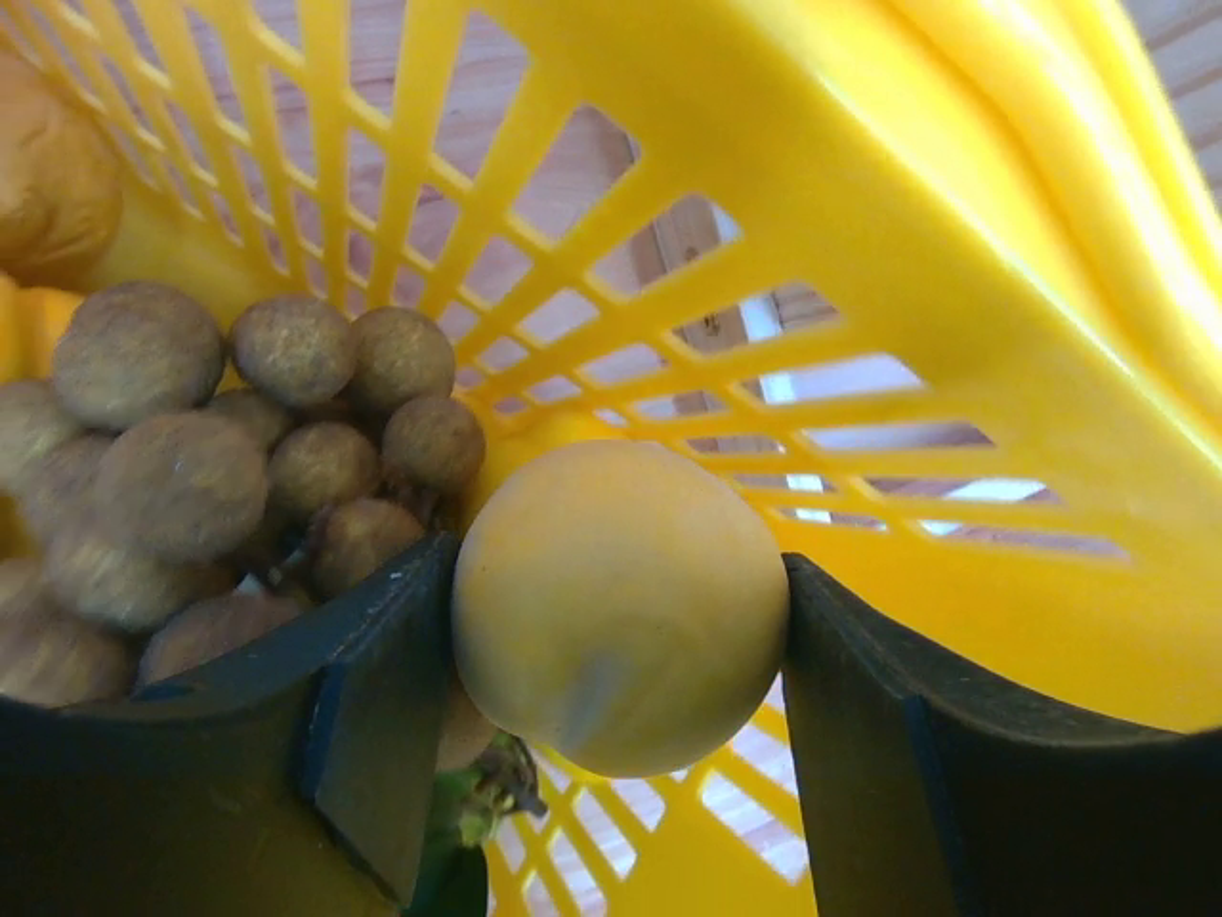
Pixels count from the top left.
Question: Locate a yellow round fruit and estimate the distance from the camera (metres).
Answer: 621,602, 0.110 m

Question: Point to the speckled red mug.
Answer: No speckled red mug in view, so I can't say.

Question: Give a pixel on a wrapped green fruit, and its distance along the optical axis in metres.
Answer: I can't see the wrapped green fruit here.

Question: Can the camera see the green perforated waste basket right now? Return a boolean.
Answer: false

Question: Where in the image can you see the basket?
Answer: 917,249

